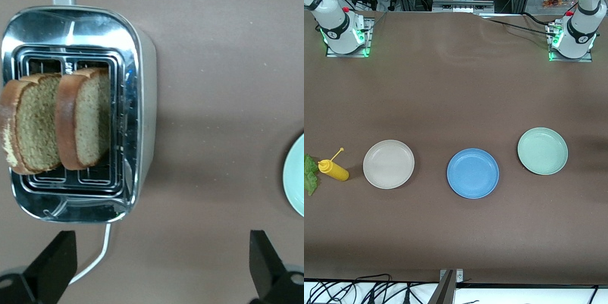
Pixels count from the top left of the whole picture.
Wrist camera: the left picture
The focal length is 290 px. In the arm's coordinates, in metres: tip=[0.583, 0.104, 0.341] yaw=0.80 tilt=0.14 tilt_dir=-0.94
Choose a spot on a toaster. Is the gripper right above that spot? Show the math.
Toaster: at (139, 130)
Spot straight below the gripper: (182, 115)
Offset right in the picture ≈ -0.043 m
Offset up in the picture ≈ 0.018 m (measured parallel to the ground, though from here the point appears below the landing spot)
Picture right, in the arm's axes = (cos(yaw), sin(yaw)) = (cos(0.80), sin(0.80)) = (0.697, 0.717)
Picture up, in the arm's axes = (-sin(yaw), cos(yaw)) = (-0.717, 0.697)
Move = offset right × picture right + offset up × picture up = -0.043 × (0.697, 0.717) + 0.018 × (-0.717, 0.697) = (-0.043, -0.018) m
Goal = tip + move = (0.583, 0.104) + (-0.043, -0.018) = (0.540, 0.086) m
Distance to move = √((-0.043)² + (-0.018)²) = 0.047 m
Lined up (within 0.02 m)? 0.047 ≥ 0.02, so no
